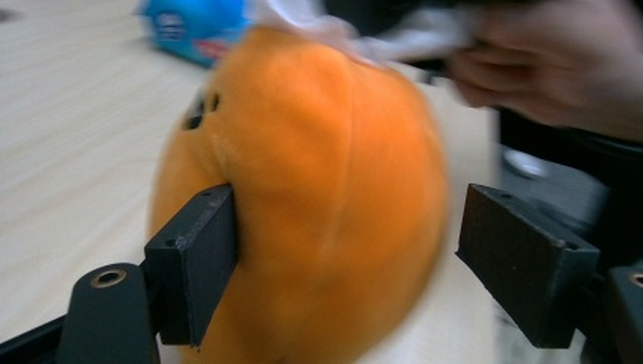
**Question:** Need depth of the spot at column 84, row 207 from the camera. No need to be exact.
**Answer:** approximately 8 in

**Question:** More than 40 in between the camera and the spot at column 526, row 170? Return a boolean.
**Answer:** true

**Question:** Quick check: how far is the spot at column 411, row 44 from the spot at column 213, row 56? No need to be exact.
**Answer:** approximately 10 in

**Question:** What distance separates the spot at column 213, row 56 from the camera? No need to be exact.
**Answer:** approximately 12 in

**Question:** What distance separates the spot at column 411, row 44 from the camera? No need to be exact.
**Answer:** approximately 4 in

